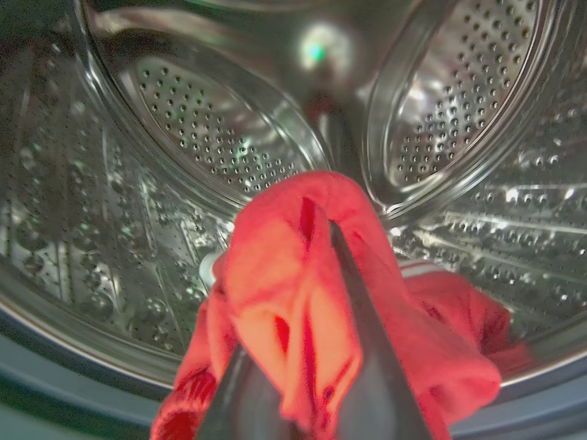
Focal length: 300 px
Which of these two is further from the camera: the point at (575, 398), the point at (19, 409)?
Answer: The point at (575, 398).
What's the camera depth reading for the point at (13, 379)?
Answer: 12.3 centimetres.
Which of the point at (96, 414) and the point at (7, 282) is at the greater distance from the camera?
Answer: The point at (96, 414).
Between the point at (51, 405) and the point at (13, 379), how far is it?
Answer: 2.1 centimetres.
